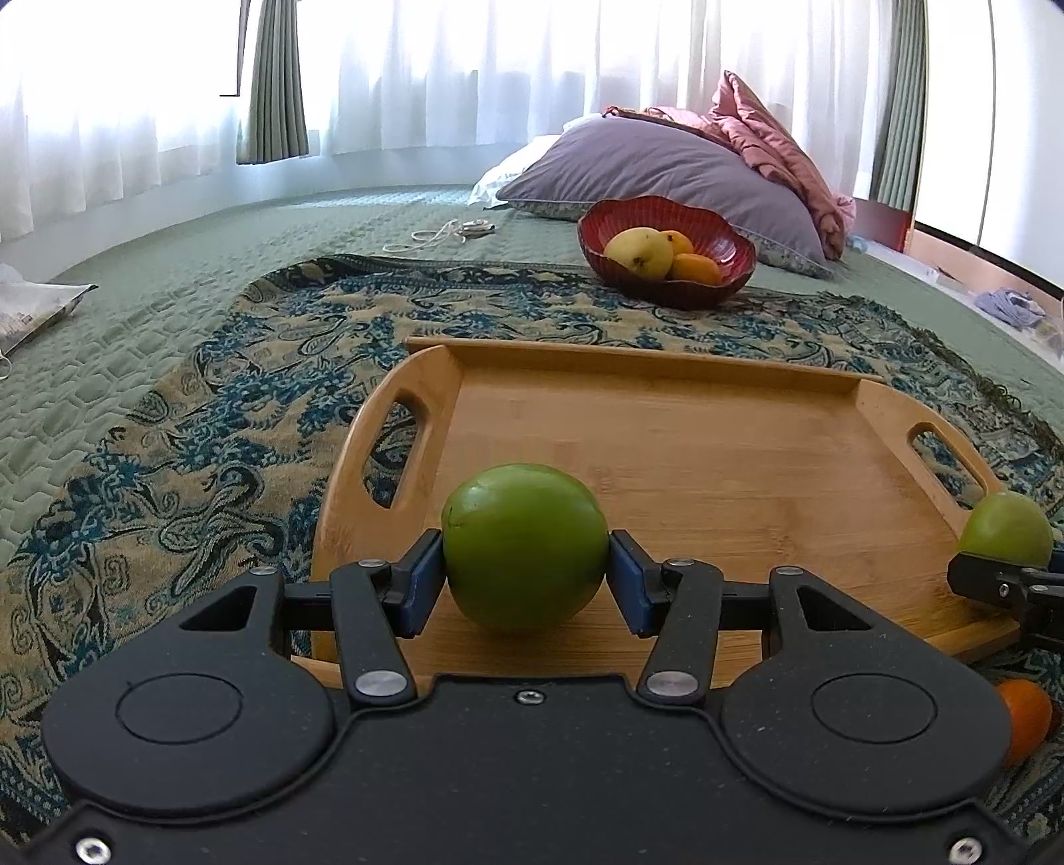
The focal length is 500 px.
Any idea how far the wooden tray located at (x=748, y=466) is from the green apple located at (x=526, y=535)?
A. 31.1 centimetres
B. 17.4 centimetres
B

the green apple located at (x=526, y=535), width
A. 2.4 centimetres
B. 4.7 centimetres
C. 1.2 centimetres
B

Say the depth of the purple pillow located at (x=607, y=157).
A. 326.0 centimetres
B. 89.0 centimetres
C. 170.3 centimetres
B

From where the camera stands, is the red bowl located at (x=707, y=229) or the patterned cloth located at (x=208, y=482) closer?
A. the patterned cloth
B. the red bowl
A

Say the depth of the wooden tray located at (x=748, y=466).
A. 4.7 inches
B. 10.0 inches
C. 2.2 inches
B

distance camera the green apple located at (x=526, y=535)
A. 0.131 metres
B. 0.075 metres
A

